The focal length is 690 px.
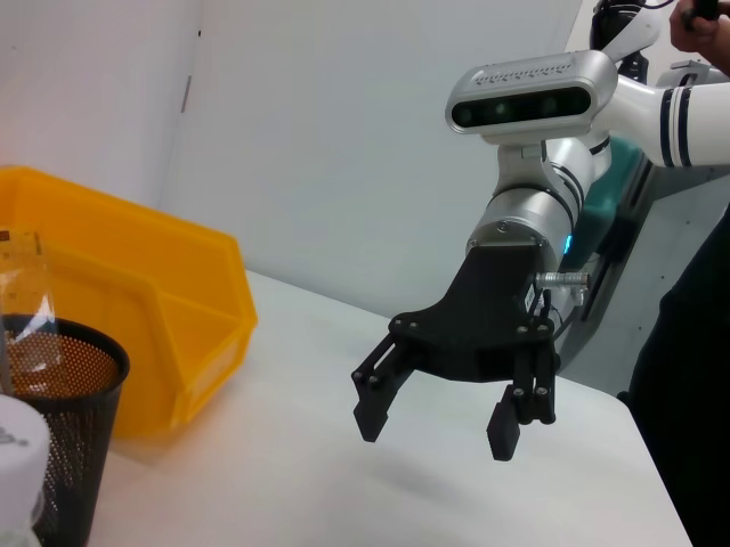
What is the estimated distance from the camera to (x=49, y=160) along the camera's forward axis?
0.597 meters

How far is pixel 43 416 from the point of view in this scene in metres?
0.297

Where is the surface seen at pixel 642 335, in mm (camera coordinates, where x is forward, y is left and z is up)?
(2001, -817, -170)

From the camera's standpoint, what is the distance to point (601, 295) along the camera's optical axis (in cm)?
200.1

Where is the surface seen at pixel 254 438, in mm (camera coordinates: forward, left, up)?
(505, 74, -118)

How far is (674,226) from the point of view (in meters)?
1.901

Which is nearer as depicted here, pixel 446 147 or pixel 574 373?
pixel 446 147

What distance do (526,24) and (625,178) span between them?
93.9cm

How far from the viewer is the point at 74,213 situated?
54.0 cm

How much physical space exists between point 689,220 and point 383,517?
1701mm

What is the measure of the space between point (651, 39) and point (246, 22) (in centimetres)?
150.2

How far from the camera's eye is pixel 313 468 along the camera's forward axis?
489mm

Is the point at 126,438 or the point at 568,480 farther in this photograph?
the point at 568,480

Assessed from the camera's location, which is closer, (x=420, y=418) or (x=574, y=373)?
(x=420, y=418)

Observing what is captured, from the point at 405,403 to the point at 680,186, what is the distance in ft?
5.039

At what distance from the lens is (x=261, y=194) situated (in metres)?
0.854

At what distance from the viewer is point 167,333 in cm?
41.5
